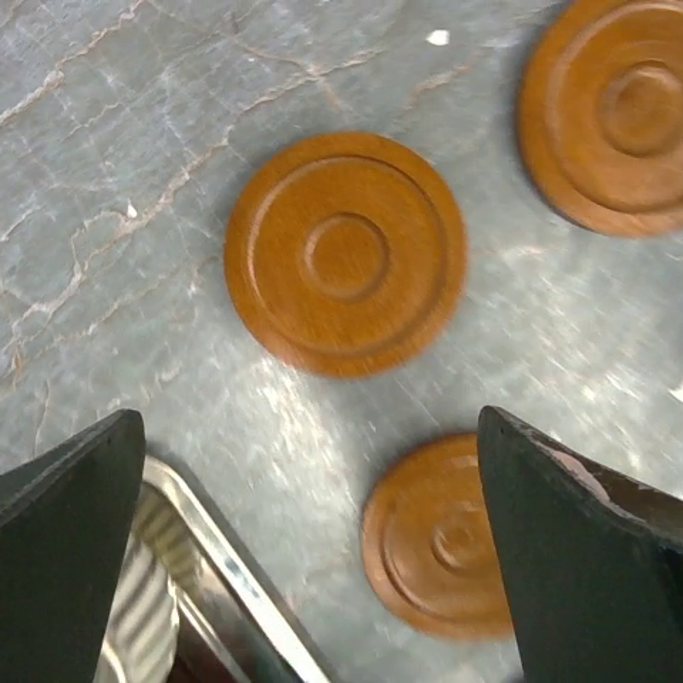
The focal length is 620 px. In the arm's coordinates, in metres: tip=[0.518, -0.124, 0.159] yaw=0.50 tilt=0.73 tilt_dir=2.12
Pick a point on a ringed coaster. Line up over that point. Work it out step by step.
Ringed coaster: pixel (643, 124)
Spot straight below the gripper: (322, 338)
Offset right in the image ≈ 0.141 m
Offset up in the image ≈ 0.095 m
Image right, in the arm's axes = (cos(yaw), sin(yaw)) = (cos(0.50), sin(0.50)) = (0.878, 0.479)
Image up, in the arm's axes = (-sin(yaw), cos(yaw)) = (-0.479, 0.878)
Move = offset right * image right + offset up * image up = 0.141 * (0.878, 0.479) + 0.095 * (-0.479, 0.878) = (0.078, 0.151) m
New position = tip + move = (0.518, -0.124) + (0.078, 0.151) = (0.596, 0.027) m
Length of the move = sqrt(0.078^2 + 0.151^2) = 0.170 m
Lined up before the move (within 0.02 m)? 0.170 >= 0.02, so no
